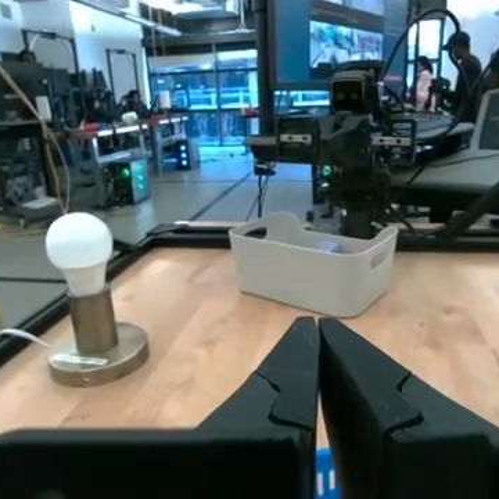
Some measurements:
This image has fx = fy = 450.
[request] What is the direct line distance between the basket at x=322, y=272 and the white bulb at x=79, y=234?
[reply] 262 millimeters
[request] Of the basket at x=322, y=272 and the white bulb at x=79, y=234, which is a longer way from the camera?
[reply] The basket
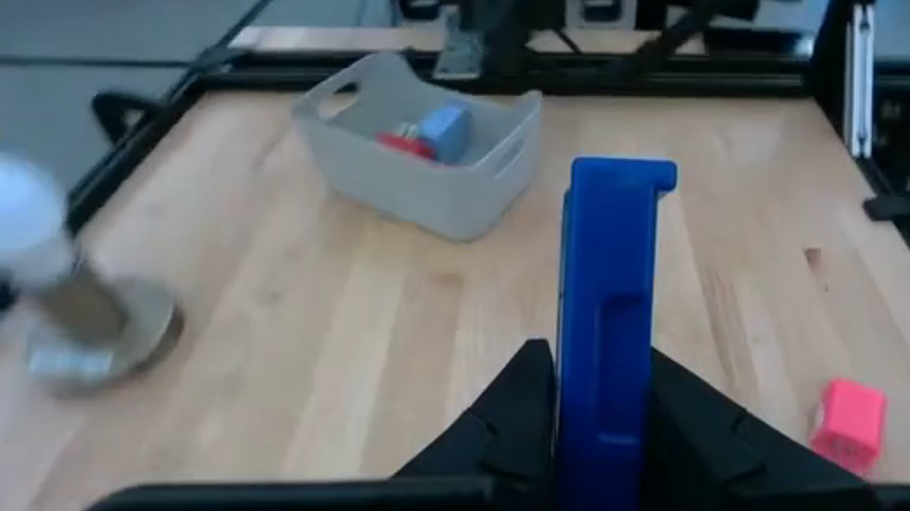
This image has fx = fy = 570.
[request] What is the direct line distance between the grey container at x=452, y=197 and the small blue block at x=445, y=126?
[reply] 128 millimeters
[request] Of the grey container and the small blue block at x=445, y=126, which is a longer way from the camera?
[reply] The small blue block
